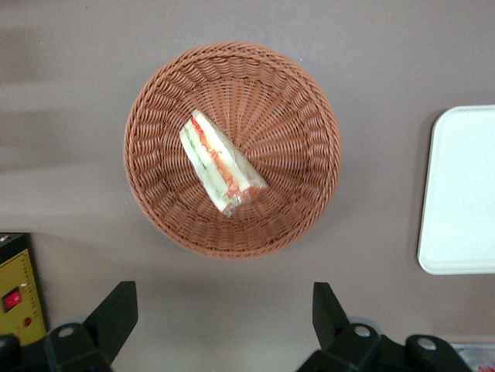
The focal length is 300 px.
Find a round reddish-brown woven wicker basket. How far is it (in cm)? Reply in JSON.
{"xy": [233, 65], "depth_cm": 38.8}
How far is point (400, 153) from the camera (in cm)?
44.9
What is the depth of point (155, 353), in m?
0.56
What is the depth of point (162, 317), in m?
0.54
